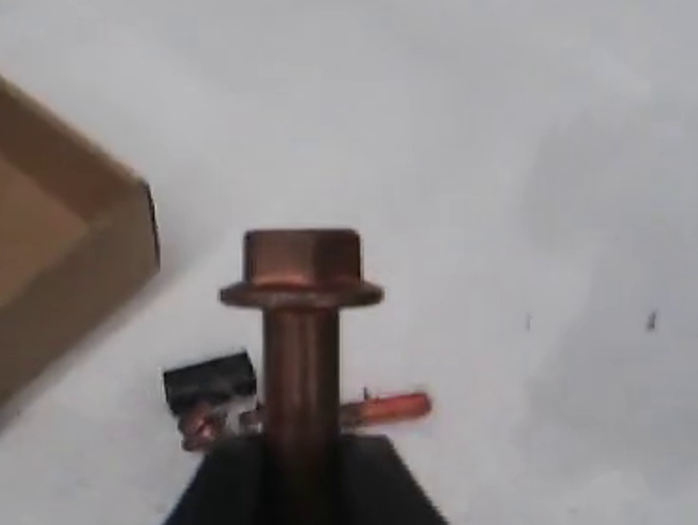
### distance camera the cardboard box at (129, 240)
Around 0.314 meters.

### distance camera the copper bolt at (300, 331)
Around 0.107 meters.

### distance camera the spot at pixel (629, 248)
Around 0.356 meters.

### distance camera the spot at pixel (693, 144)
Around 0.379 meters.

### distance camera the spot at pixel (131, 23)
Around 0.396 meters.

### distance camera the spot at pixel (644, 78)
Around 0.394 meters.

